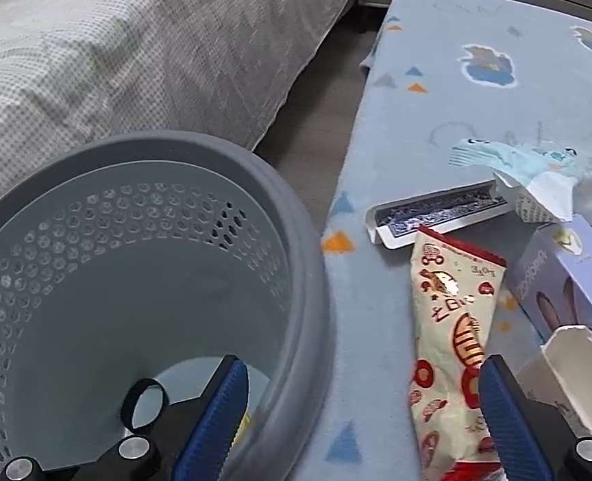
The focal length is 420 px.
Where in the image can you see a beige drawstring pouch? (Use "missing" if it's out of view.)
missing
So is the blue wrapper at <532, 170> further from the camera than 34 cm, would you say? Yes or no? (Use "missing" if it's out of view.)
No.
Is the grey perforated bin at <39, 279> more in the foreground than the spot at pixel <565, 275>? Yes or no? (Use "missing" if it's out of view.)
No.
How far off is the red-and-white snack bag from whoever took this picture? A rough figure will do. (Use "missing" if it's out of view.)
14 cm.
